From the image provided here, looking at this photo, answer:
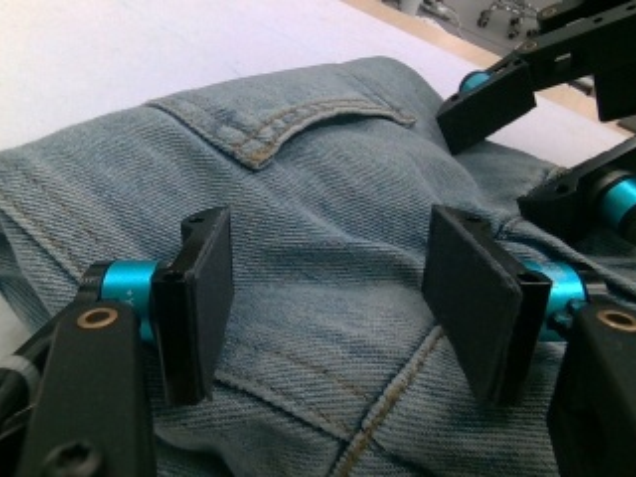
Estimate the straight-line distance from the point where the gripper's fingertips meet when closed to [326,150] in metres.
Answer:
0.032

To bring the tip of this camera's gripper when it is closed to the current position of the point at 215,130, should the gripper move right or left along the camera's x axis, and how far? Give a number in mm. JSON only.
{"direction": "left", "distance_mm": 30}

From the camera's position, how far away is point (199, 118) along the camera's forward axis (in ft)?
0.375

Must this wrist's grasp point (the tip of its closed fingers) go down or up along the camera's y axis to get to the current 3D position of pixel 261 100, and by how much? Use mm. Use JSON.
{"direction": "up", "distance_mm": 46}

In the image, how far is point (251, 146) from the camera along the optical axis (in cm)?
11.4

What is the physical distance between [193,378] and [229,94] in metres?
0.091

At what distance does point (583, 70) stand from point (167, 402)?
193 millimetres

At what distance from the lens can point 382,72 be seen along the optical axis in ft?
0.631

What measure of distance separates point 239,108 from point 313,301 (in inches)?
2.47

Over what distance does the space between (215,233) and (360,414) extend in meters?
0.045

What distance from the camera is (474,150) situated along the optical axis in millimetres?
199

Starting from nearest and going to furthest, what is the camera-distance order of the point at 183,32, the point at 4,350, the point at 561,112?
the point at 4,350
the point at 183,32
the point at 561,112

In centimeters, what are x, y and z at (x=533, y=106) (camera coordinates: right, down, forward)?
(9.0, -5.5, 18.6)

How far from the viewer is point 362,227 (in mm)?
121

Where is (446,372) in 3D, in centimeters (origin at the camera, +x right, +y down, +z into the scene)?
(2.6, 2.7, 8.8)

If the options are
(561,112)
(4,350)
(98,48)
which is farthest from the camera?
(561,112)

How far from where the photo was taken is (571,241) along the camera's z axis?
0.141 metres

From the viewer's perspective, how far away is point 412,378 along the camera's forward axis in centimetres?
8.7

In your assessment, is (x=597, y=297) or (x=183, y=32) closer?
(x=597, y=297)

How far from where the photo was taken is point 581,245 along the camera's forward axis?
0.141 meters

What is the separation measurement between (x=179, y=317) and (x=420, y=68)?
30.8cm

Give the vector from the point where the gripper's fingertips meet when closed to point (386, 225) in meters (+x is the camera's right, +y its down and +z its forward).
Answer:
(0.016, -0.006, 0.011)

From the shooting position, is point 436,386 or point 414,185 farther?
point 414,185

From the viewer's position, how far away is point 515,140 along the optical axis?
0.280 m

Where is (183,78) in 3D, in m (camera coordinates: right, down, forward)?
(-0.076, -0.090, 0.237)

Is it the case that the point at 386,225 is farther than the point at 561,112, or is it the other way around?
the point at 561,112

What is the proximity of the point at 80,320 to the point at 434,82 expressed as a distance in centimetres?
30.4
